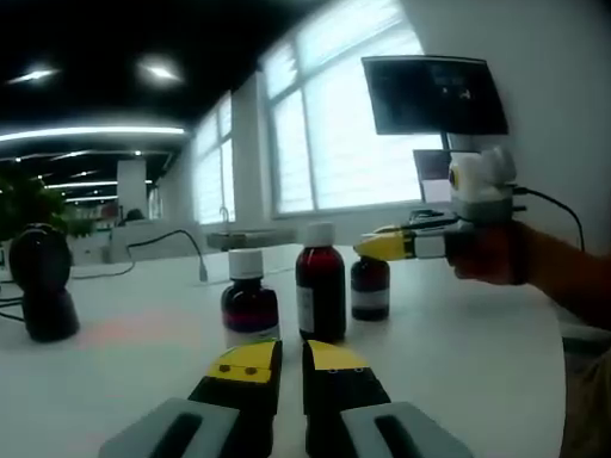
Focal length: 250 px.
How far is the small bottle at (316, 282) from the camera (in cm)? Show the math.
Physical size ~ 4.3 cm
Endpoints: (297, 283), (344, 282)
Size in the image = sqrt((344 - 297)**2 + (283 - 282)**2) = 47 px
Depth = focal length * physical size / size in the image = 250 * 4.3 / 47 = 22.9 cm
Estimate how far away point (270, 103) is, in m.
2.238
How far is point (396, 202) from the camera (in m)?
1.385
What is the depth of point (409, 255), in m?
0.237
